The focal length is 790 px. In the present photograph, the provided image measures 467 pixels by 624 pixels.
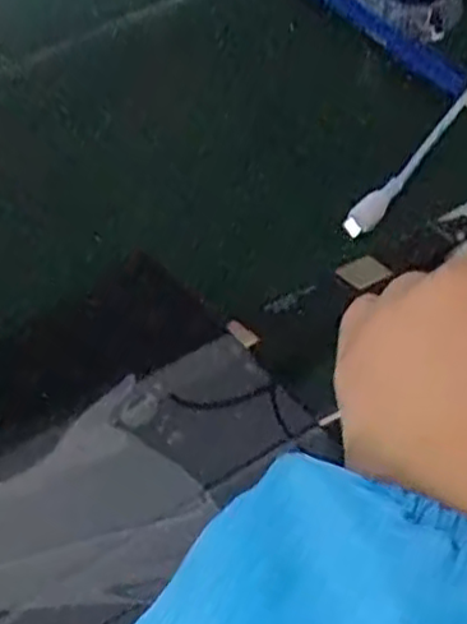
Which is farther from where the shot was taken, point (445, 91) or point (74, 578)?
point (445, 91)

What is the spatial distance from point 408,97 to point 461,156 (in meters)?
0.042

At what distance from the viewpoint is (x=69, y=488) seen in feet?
0.863

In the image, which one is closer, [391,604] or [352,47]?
[391,604]

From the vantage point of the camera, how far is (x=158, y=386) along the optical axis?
0.923ft

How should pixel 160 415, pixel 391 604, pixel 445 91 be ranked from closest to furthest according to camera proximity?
pixel 391 604, pixel 160 415, pixel 445 91

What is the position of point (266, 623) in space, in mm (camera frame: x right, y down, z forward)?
(7, 73, 176)

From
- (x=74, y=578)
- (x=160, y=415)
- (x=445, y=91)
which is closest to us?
(x=74, y=578)

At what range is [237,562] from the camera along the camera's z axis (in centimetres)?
19.3

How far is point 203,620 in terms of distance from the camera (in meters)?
0.187

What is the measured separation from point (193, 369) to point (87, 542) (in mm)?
71

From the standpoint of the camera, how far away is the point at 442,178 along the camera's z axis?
1.424 feet

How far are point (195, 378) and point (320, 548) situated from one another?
0.110 meters

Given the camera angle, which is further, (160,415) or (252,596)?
(160,415)

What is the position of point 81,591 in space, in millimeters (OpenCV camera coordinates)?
(-48, 87, 241)

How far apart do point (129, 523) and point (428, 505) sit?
104mm

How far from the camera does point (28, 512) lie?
26.0 cm

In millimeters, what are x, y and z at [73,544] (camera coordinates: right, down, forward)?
(-52, 74, 251)

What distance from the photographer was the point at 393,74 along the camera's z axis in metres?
0.424

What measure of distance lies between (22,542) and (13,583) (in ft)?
0.045

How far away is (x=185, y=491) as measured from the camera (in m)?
0.256

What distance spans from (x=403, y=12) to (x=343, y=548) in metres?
0.334

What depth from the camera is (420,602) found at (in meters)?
0.172
